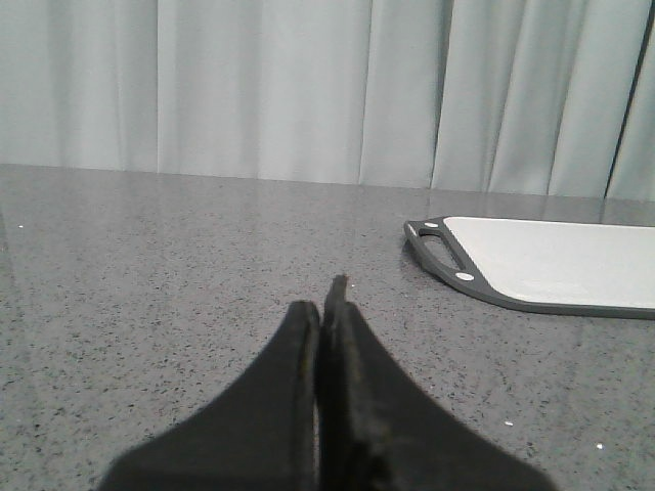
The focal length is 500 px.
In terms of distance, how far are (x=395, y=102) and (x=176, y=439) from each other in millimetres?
726

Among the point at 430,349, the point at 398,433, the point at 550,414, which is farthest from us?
the point at 430,349

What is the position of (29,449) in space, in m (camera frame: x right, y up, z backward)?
(-0.136, -0.103, -0.230)

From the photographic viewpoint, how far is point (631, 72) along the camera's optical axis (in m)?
0.743

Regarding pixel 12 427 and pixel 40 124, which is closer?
pixel 12 427

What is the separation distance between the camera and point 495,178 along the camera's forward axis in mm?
794

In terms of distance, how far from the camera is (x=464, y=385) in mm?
295

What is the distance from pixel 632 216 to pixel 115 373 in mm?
685

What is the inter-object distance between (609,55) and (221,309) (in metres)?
0.681

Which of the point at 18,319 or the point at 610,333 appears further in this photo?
the point at 610,333

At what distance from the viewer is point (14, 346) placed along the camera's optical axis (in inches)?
12.18

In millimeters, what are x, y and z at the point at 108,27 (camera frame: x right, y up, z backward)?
(-311, 277, -717)

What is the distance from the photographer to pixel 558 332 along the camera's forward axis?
1.189 feet

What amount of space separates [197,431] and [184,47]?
2.433 ft

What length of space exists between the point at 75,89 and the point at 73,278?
449mm

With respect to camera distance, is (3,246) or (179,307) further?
(3,246)

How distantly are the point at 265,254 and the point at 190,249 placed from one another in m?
0.073

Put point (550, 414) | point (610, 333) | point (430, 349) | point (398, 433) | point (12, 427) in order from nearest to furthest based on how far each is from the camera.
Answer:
1. point (398, 433)
2. point (12, 427)
3. point (550, 414)
4. point (430, 349)
5. point (610, 333)

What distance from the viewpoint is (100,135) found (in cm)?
76.9

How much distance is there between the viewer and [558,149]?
786 mm

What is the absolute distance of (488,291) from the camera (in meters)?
0.410

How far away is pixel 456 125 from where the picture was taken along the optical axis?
0.759 meters

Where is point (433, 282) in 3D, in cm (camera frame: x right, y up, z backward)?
(9.1, -5.2, -43.7)
